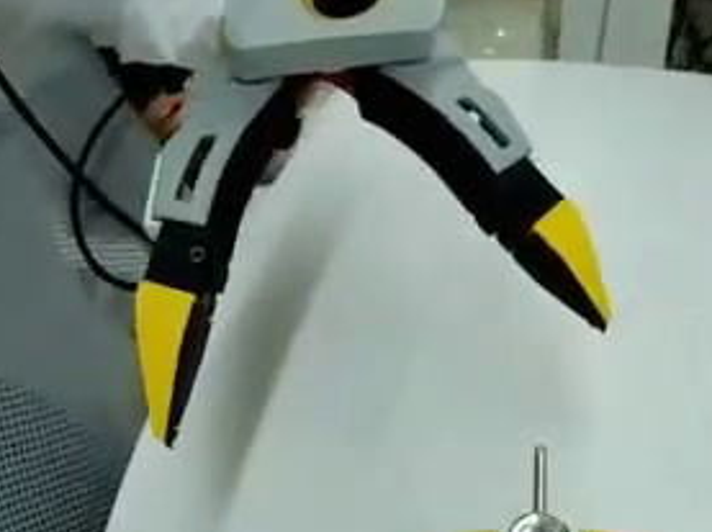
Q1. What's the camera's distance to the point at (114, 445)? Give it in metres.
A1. 0.27 metres

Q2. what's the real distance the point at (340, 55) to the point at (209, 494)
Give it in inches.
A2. 7 inches

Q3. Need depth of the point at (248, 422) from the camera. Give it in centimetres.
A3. 23 centimetres

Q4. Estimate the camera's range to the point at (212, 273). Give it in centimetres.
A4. 18 centimetres

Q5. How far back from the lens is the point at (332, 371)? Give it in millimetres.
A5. 244 millimetres

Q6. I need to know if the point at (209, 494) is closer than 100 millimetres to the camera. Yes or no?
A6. no

